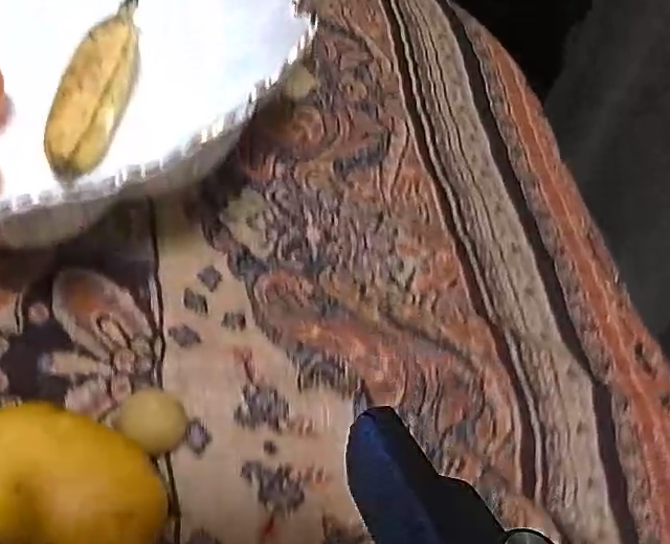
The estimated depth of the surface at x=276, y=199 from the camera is 0.27 meters.
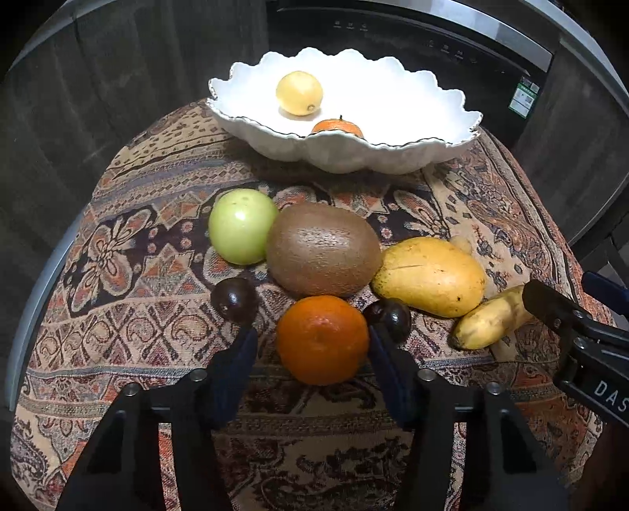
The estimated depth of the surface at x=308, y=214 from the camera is 0.12 meters.
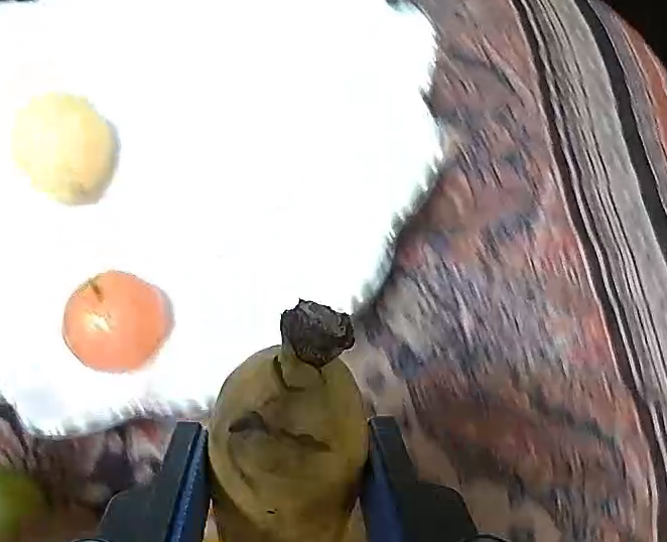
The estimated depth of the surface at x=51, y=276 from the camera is 0.30 meters.
